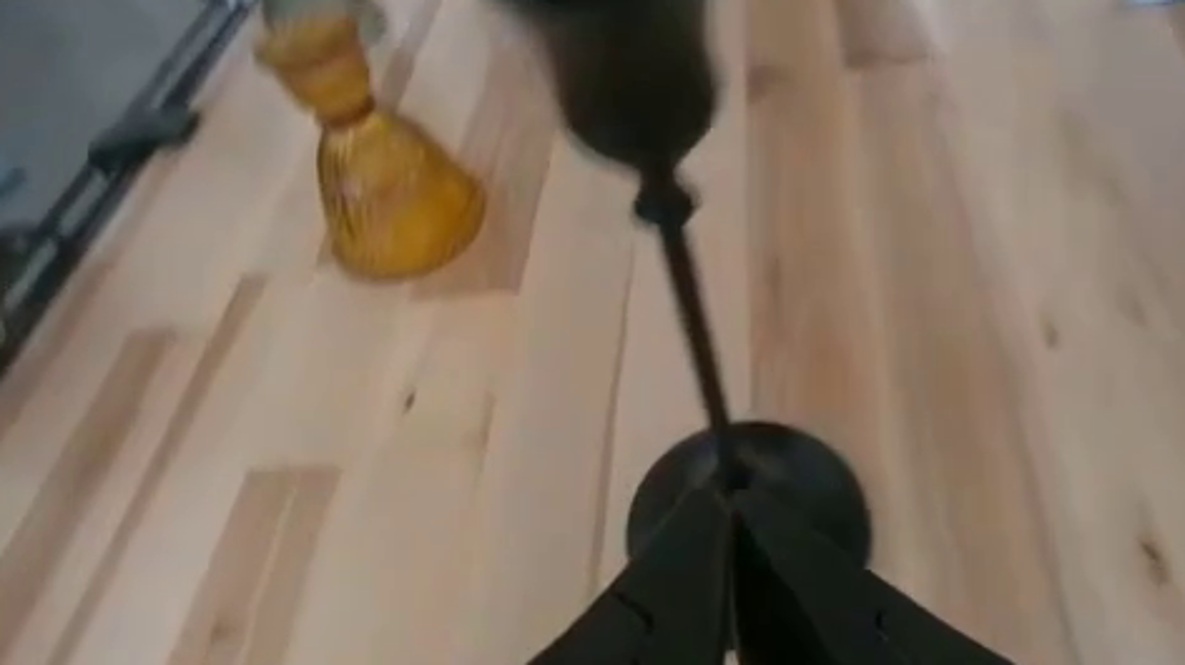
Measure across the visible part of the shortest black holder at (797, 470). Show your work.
Actual size: about 6.3 cm
Opposite edges: (640, 486), (861, 496)
Apparent size = sqrt((861 - 640)^2 + (496 - 486)^2) = 221 px
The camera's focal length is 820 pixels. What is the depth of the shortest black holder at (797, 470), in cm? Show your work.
Depth = focal length * actual size / apparent size = 820 * 6.3 / 221 = 23.4 cm
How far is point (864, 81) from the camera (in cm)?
34.5
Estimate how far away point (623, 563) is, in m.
0.231
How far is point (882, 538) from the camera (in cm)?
22.0
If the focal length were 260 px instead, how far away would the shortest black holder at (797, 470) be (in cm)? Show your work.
Depth = focal length * actual size / apparent size = 260 * 6.3 / 221 = 7.4 cm
